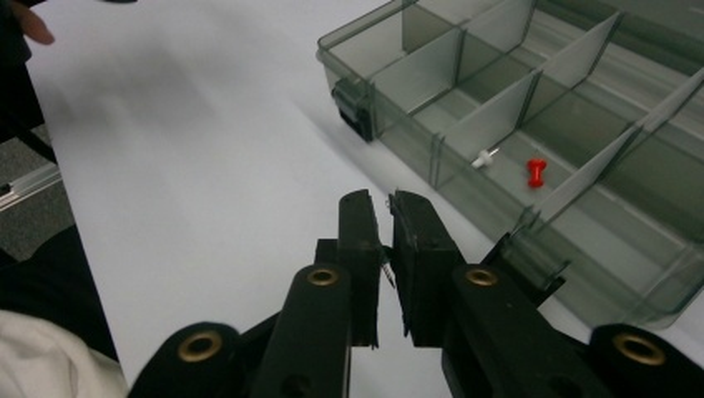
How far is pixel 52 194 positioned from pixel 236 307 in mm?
1297

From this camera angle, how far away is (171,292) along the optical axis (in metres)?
0.175

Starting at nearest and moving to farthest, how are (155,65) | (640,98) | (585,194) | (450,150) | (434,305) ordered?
(434,305)
(450,150)
(585,194)
(640,98)
(155,65)

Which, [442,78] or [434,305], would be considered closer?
[434,305]

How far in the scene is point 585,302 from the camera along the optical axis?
134mm

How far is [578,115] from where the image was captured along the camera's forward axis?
6.49 inches

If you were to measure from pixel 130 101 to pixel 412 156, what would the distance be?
0.689ft

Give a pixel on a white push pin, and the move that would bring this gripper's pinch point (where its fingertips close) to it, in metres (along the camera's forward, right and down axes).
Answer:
(484,156), offset (0.074, 0.060, -0.028)

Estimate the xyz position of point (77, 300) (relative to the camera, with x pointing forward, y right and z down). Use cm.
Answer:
(26.8, -20.5, 7.7)

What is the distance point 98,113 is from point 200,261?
15.7 cm

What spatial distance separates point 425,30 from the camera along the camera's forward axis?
217mm

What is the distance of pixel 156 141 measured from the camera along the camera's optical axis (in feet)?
0.766

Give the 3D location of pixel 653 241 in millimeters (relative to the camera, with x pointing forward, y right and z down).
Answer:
(160, 135, 19)

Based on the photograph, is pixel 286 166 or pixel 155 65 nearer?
pixel 286 166

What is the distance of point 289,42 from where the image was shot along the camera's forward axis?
0.276 m

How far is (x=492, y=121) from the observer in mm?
175

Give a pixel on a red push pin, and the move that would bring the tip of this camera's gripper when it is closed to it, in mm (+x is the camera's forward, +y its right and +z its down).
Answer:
(537, 173), offset (66, 83, -19)

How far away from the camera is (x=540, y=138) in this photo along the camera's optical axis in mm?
193

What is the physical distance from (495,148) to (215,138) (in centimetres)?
16.8
